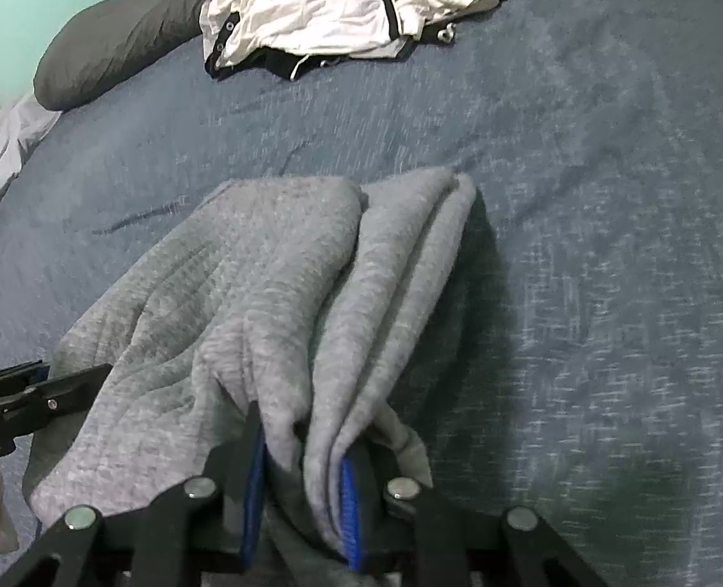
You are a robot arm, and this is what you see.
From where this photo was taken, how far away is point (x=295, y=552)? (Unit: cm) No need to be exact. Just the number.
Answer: 9
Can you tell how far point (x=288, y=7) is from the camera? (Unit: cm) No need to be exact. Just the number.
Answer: 45
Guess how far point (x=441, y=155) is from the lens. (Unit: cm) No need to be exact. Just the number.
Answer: 34
